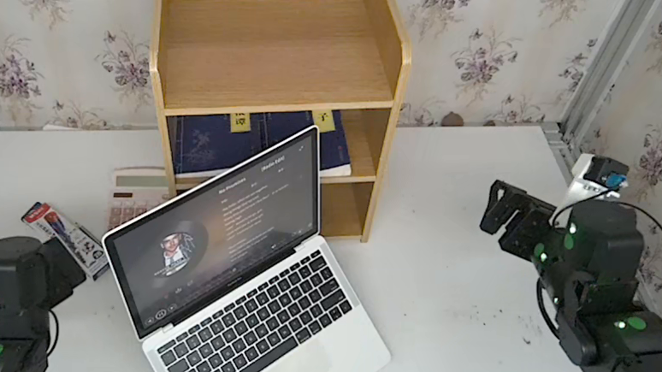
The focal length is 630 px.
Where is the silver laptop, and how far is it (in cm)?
(232, 287), 86.4 cm
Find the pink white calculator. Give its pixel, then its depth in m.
(132, 190), 1.098 m
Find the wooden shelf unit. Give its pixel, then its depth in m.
(317, 32), 0.915 m
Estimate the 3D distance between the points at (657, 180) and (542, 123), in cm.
26.9
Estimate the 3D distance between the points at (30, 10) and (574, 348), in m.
0.960
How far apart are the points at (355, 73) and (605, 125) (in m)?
0.633
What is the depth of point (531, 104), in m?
1.253
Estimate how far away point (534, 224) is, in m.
0.710
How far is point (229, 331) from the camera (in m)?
0.849
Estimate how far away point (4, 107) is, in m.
1.234
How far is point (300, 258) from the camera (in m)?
0.905
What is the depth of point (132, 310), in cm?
76.9
